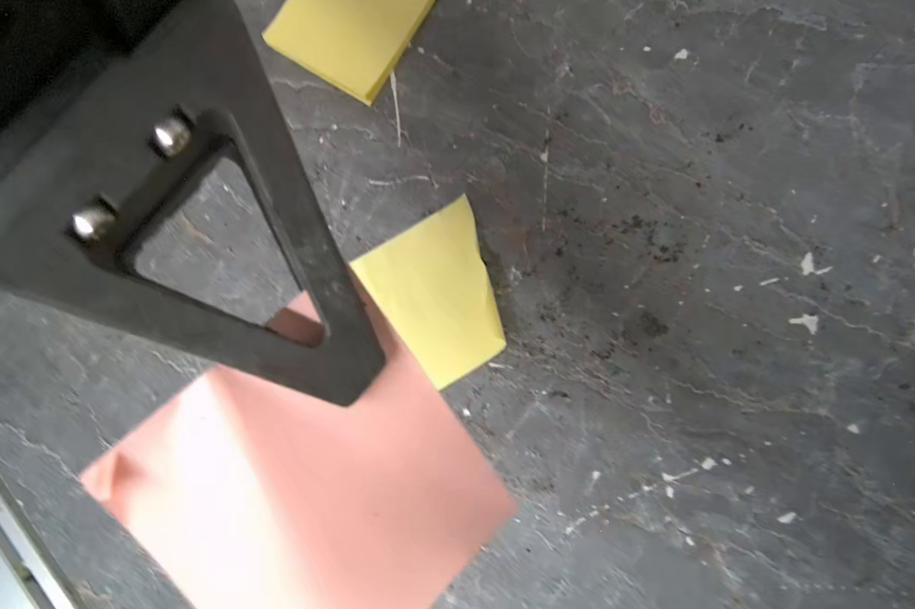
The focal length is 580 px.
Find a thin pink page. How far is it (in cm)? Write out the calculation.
Position in the image: (310, 513)
Edges: (192, 603), (438, 392)
Span in the image = sqrt((438 - 192)^2 + (603 - 392)^2) = 324 px
Real span ≈ 7.5 cm
Distance = focal length * real span / span in the image = 580 * 7.5 / 324 = 13.4 cm
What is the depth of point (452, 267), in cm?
29.3
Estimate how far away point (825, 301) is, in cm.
25.6
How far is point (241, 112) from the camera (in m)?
0.110
